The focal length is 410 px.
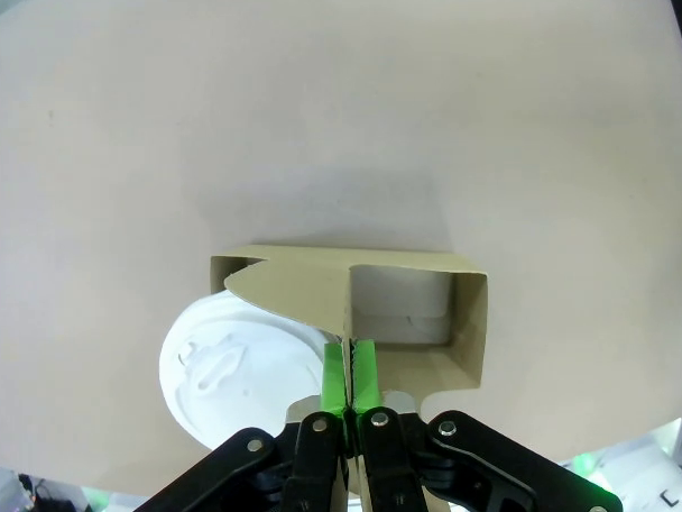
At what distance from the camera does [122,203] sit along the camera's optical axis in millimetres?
336

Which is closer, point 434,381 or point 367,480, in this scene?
point 367,480

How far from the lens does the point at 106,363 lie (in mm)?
358

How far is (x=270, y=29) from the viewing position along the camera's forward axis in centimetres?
31.4

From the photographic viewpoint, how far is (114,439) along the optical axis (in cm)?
37.1

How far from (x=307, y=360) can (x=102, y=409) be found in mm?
332

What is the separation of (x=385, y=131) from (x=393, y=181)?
0.042m

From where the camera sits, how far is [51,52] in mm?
313

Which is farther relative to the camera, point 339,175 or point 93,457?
point 93,457

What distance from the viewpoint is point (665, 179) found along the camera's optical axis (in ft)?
1.066

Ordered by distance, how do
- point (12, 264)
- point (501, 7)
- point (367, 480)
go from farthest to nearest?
point (12, 264) → point (501, 7) → point (367, 480)

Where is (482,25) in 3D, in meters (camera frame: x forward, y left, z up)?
(0.310, -0.127, 0.208)

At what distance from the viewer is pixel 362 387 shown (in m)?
0.122

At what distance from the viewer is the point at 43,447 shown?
37.7 centimetres

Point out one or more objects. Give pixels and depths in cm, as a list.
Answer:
- carrier (469, 322): 32.0 cm

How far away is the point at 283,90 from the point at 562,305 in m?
0.320

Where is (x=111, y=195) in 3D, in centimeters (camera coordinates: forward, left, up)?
(33.5, 21.3, 5.6)

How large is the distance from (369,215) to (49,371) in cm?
38.7
